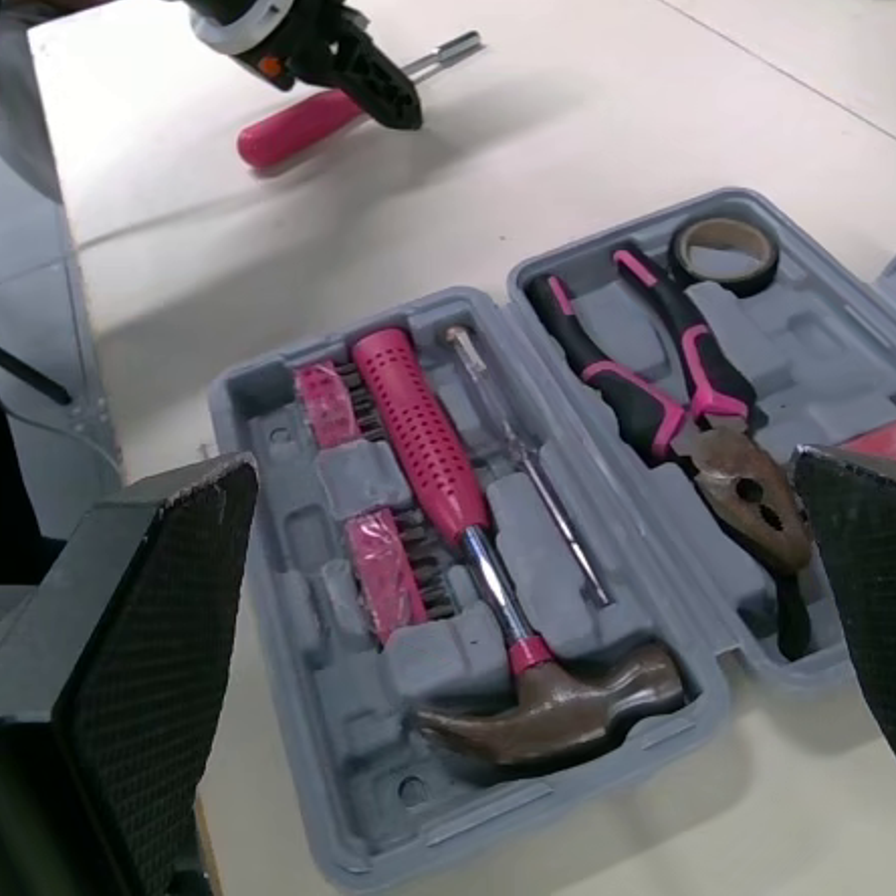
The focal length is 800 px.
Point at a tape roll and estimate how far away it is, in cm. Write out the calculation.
Position in the image: (717, 235)
Edge pixels: (673, 243), (775, 267)
Span in the image = √((775 − 673)² + (267 − 243)²) = 105 px
Physical span ≈ 4.3 cm
Depth = focal length × physical span ÷ span in the image = 800 × 4.3 ÷ 105 = 32.8 cm
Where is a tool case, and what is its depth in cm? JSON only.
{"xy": [842, 356], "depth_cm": 29.0}
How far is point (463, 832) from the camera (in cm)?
20.5
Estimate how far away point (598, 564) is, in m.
0.250
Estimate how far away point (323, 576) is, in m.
0.263
